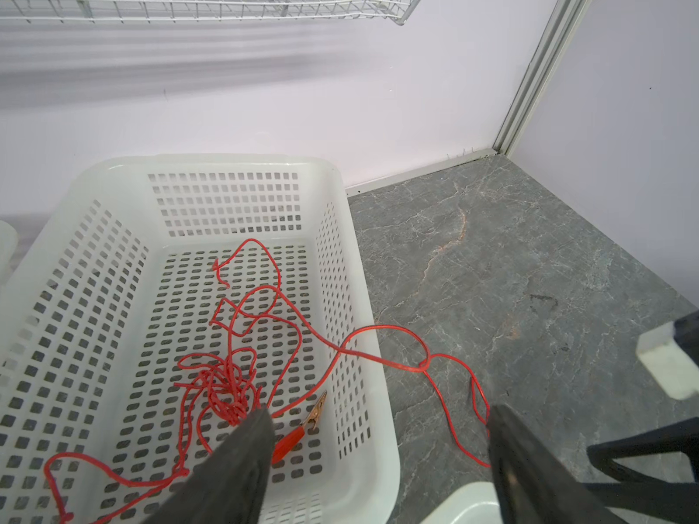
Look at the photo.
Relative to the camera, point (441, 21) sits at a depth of 0.412 metres.
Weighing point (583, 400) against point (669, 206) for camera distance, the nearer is point (583, 400).
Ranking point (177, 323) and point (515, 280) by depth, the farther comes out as point (515, 280).
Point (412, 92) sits 0.471 metres from the camera.
